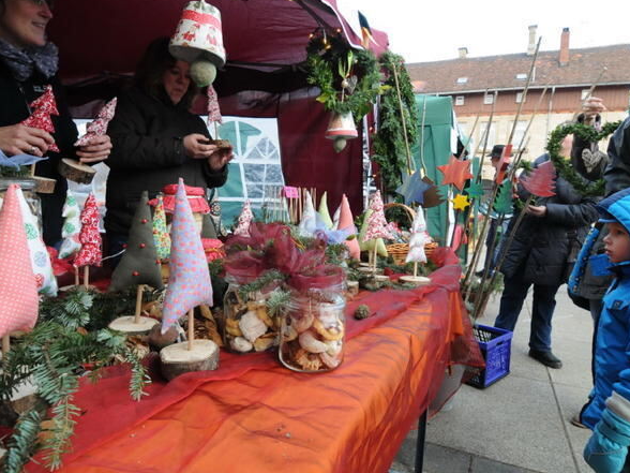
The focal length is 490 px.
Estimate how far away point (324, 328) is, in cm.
87.8
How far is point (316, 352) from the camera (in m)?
0.876
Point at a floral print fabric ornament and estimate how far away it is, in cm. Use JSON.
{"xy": [5, 280], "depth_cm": 62.1}
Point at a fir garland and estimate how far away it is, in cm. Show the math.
Position in the image: (393, 124)
Edges: (391, 190), (398, 55)
Size in the image = sqrt((398 - 391)^2 + (190 - 55)^2) = 135 px
True size: about 85.5 cm
Depth = focal length * true size / size in the image = 490 * 85.5 / 135 = 310.3 cm
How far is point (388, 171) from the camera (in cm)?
312.1
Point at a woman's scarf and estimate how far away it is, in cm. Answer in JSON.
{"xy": [5, 48], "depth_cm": 115.6}
